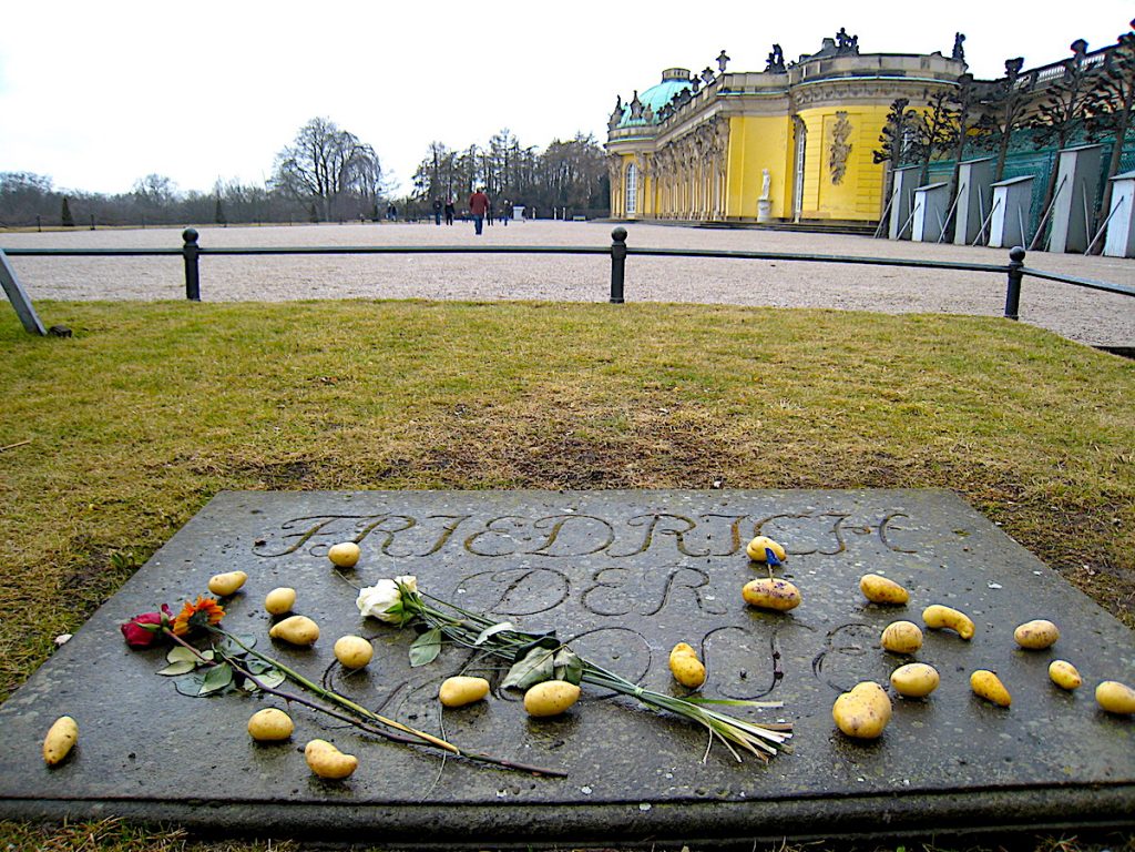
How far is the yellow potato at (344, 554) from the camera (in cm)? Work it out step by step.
Edges: (327, 554), (361, 554)
True span ≈ 11.8 cm
Apparent span = 361 - 327 = 34 px
Focal length ≈ 900 px
Distance from the camera = focal length × true span / apparent span = 900 × 11.8 / 34 = 312.4 cm
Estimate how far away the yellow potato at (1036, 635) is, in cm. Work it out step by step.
Edges: (1013, 635), (1059, 635)
True span ≈ 13.2 cm
Apparent span = 1059 - 1013 = 46 px
Distance from the camera = focal length × true span / apparent span = 900 × 13.2 / 46 = 258.3 cm
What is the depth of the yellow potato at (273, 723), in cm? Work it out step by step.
Edges: (247, 725), (294, 725)
True span ≈ 11.3 cm
Apparent span = 294 - 247 = 47 px
Distance from the camera = focal length × true span / apparent span = 900 × 11.3 / 47 = 216.4 cm
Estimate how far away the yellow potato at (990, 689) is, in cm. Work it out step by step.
Edges: (970, 677), (1011, 700)
True span ≈ 12.3 cm
Apparent span = √((1011 - 970)² + (700 - 677)²) = 47 px
Distance from the camera = focal length × true span / apparent span = 900 × 12.3 / 47 = 235.5 cm
